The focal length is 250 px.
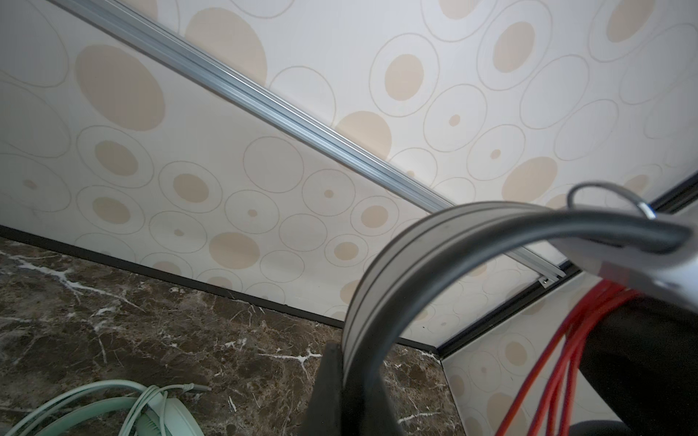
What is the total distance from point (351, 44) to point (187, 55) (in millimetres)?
209

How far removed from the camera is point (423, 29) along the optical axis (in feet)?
1.09

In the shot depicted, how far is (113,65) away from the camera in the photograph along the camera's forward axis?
326 millimetres

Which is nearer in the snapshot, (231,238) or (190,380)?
(190,380)

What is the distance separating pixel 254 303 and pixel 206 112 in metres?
0.41

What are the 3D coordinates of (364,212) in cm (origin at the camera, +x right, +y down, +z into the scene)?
(3.2, -1.0, 51.5)

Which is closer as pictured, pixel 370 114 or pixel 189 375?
pixel 370 114

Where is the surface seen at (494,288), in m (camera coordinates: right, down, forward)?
(0.414, 0.188, 0.705)

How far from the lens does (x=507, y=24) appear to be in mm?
339

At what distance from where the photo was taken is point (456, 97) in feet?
1.28

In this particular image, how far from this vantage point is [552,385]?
146 mm

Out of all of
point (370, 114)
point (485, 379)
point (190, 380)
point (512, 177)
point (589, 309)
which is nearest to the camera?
point (589, 309)

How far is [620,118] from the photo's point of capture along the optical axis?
0.43 metres

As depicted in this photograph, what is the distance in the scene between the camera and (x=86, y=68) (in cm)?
32.5

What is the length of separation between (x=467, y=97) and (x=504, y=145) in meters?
0.12

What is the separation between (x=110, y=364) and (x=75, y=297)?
0.13 meters

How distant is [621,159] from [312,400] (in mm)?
701

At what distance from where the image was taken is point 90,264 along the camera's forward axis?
0.46 metres

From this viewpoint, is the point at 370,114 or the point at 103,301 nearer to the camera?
the point at 370,114

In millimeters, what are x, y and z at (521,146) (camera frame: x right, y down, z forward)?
(313, -121, 449)

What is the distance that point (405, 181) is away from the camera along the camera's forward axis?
0.44 m

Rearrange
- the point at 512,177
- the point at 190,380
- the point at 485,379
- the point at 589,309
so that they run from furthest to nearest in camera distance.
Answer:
the point at 485,379, the point at 512,177, the point at 190,380, the point at 589,309

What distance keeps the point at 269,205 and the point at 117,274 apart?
1.042ft
